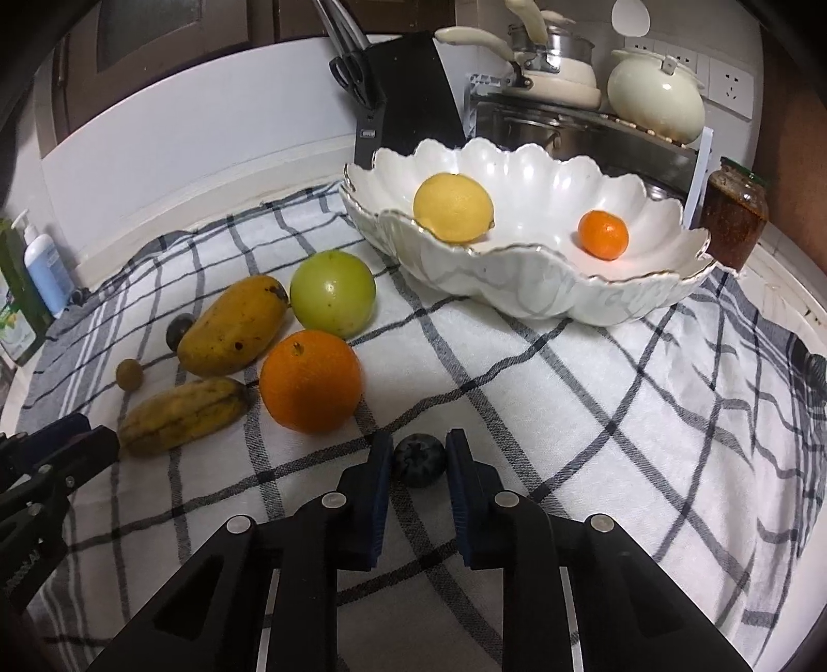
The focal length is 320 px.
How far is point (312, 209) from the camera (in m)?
0.323
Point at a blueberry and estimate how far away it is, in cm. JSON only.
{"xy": [420, 460], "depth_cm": 11.4}
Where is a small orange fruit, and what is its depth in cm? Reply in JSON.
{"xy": [311, 379], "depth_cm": 12.1}
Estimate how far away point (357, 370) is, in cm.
13.5
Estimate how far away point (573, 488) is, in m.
0.116
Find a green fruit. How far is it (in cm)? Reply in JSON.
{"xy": [331, 288], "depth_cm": 15.4}
